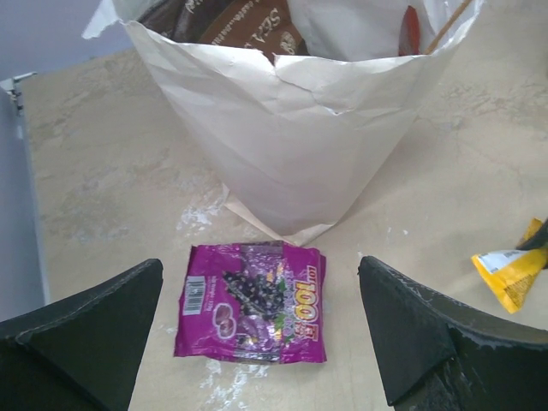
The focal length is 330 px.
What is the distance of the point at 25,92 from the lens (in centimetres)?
55.7

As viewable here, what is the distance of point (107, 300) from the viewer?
0.099 metres

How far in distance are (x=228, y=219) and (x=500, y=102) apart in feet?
1.521

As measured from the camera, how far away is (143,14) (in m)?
0.267

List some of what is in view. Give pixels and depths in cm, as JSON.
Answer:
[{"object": "tan paper bag", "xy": [291, 145], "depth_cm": 26.7}]

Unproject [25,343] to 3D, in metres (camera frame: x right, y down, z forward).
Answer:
(-0.051, 0.027, 0.066)

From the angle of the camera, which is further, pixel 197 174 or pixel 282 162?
pixel 197 174

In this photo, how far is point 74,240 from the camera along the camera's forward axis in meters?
0.467

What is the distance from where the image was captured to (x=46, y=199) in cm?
48.9

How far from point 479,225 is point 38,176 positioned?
0.650m

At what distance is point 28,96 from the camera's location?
553mm

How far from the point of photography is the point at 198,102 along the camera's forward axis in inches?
10.91

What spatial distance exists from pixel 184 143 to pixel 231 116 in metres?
0.268

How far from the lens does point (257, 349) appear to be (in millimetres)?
360

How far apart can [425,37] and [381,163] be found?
11.7 cm

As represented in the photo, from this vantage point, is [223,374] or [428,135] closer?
[223,374]

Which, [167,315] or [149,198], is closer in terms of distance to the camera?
[167,315]

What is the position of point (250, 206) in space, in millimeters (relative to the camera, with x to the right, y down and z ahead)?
(-34, -2, 410)
